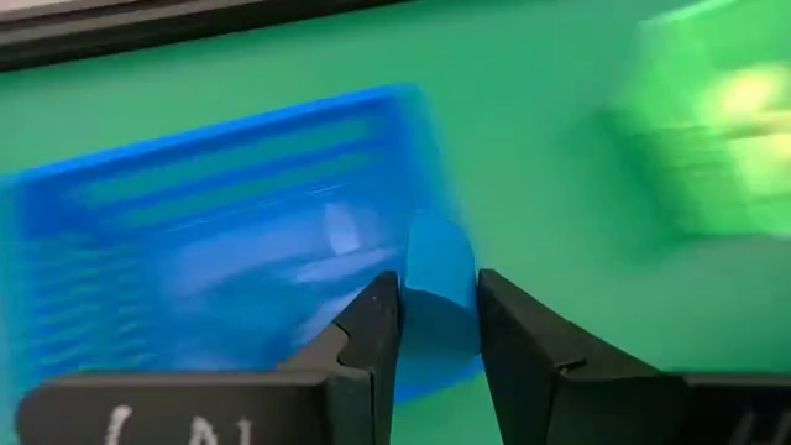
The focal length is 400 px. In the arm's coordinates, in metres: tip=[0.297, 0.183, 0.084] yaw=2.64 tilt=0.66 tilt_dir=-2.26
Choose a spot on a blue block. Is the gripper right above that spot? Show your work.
Blue block: at (440, 287)
Going straight down, the gripper lands at: (435, 295)
Error right in the image ≈ -0.004 m
Error up in the image ≈ -0.001 m
Image right, in the arm's axes = (cos(yaw), sin(yaw)) = (cos(2.64), sin(2.64)) = (-0.877, 0.481)
Image up, in the arm's axes = (-sin(yaw), cos(yaw)) = (-0.481, -0.877)
Move = error right · image right + error up · image up = -0.004 · (-0.877, 0.481) + (-0.001) · (-0.481, -0.877) = (0.004, -0.001) m
Target = tip + move = (0.297, 0.183) + (0.004, -0.001) = (0.301, 0.182) m
Length of the move = √(0.004² + (-0.001)²) = 0.004 m
Lined up (within 0.02 m)? 0.004 < 0.02, so yes
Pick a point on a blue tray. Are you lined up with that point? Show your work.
Blue tray: at (211, 235)
Going straight down, the gripper lands at: (435, 295)
Error right in the image ≈ -0.088 m
Error up in the image ≈ 0.038 m
Image right, in the arm's axes = (cos(yaw), sin(yaw)) = (cos(2.64), sin(2.64)) = (-0.877, 0.481)
Image up, in the arm's axes = (-sin(yaw), cos(yaw)) = (-0.481, -0.877)
Move = error right · image right + error up · image up = -0.088 · (-0.877, 0.481) + 0.038 · (-0.481, -0.877) = (0.059, -0.076) m
Target = tip + move = (0.297, 0.183) + (0.059, -0.076) = (0.356, 0.107) m
Length of the move = √(0.059² + (-0.076)²) = 0.096 m
Lined up (within 0.02 m)? 0.096 ≥ 0.02, so no
